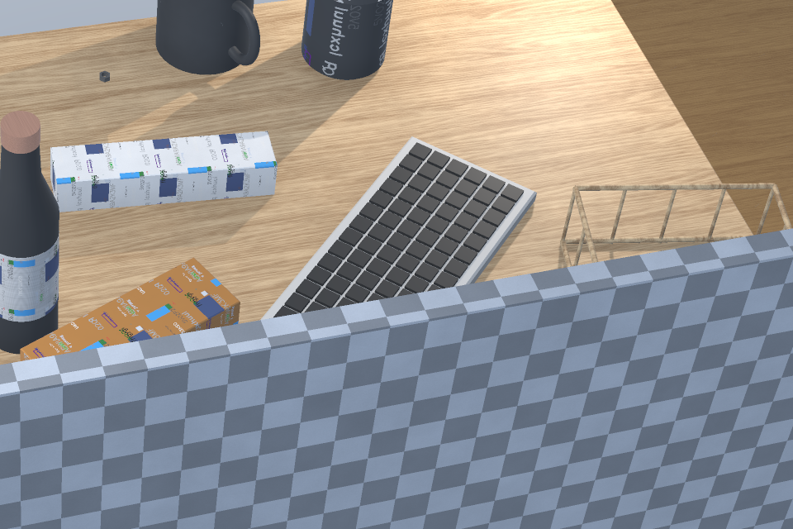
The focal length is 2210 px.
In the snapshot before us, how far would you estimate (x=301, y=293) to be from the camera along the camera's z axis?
189.5 centimetres

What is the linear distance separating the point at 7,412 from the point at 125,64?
0.974 m

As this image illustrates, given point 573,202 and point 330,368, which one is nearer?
point 330,368

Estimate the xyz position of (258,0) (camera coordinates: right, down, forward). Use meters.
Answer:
(-0.156, -0.299, 2.512)

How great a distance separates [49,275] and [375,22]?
452 mm

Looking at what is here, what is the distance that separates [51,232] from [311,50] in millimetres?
439

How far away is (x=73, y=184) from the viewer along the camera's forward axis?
192.8 centimetres

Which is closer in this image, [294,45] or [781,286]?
[781,286]

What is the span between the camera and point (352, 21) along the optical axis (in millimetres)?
2056

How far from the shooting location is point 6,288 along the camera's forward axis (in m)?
1.776

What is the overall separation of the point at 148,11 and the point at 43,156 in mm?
511

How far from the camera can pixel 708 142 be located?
10.678 feet

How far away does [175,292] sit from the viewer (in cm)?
177.7

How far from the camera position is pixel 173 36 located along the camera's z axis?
6.807 feet

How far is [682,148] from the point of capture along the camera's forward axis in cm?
210.4

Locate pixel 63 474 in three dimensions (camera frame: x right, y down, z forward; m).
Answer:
(-0.183, 0.115, 1.212)

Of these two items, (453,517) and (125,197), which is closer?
(453,517)
